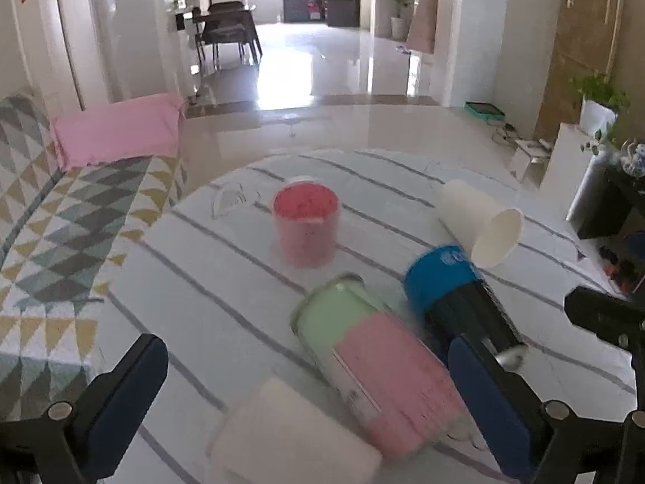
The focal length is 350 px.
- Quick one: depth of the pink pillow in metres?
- 1.188 meters
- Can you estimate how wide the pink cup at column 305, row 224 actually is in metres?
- 0.052 meters
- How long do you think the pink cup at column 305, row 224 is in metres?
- 0.082 meters
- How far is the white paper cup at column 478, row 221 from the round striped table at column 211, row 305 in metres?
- 0.257 meters
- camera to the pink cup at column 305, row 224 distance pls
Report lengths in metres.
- 0.286 meters
